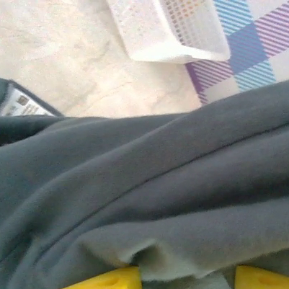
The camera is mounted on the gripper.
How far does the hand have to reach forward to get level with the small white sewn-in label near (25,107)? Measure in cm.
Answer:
The approach-axis offset between the TCP and the small white sewn-in label near (25,107) is 19.2cm.
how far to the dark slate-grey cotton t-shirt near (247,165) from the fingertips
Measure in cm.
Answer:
The dark slate-grey cotton t-shirt near (247,165) sits 4.6cm from the gripper's fingertips.
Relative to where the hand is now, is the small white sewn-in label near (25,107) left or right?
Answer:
Relative to the end effector, the small white sewn-in label near (25,107) falls on the left.
